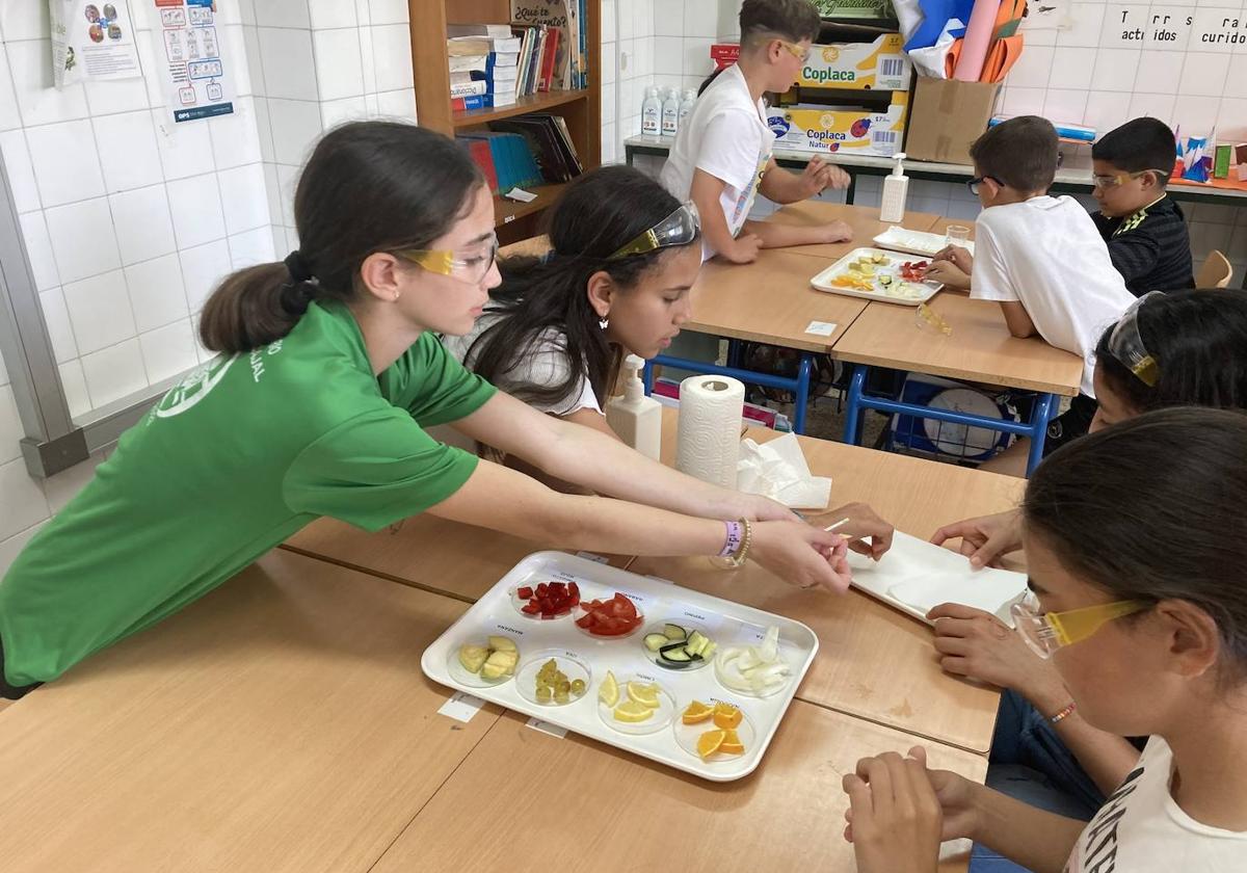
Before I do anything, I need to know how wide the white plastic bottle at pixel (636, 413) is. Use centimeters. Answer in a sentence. For the white plastic bottle at pixel (636, 413), the width is 9.4 cm.
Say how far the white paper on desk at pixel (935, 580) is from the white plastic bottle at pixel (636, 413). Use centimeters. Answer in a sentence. The white paper on desk at pixel (935, 580) and the white plastic bottle at pixel (636, 413) are 56.0 cm apart.
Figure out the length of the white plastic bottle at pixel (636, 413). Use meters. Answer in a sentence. Along its longest axis, the white plastic bottle at pixel (636, 413) measures 0.168 m.
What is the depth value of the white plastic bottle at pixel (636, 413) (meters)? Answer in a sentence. The white plastic bottle at pixel (636, 413) lies at roughly 2.132 m from the camera.
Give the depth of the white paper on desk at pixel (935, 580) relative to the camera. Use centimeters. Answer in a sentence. Looking through the camera, the white paper on desk at pixel (935, 580) is about 187.8 cm away.
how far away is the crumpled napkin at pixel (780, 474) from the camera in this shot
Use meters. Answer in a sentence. The crumpled napkin at pixel (780, 474) is at a depth of 2.122 m.
